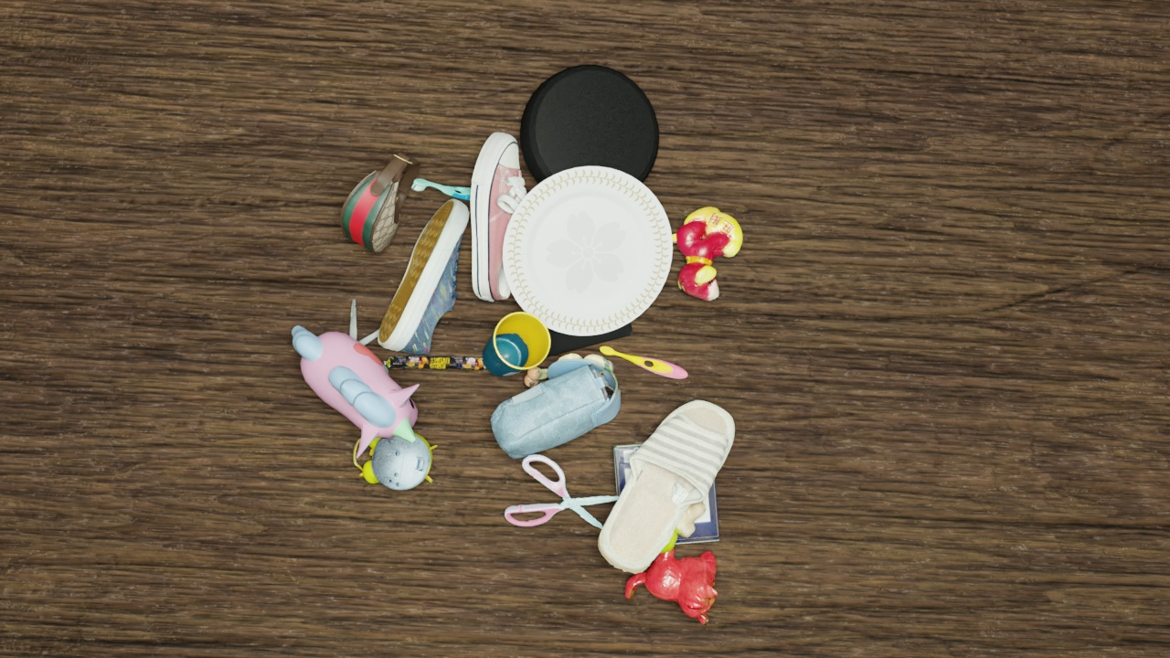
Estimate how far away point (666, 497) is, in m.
1.11
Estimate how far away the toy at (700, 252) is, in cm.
121.6
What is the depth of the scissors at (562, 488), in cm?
118.1
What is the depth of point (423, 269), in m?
1.16
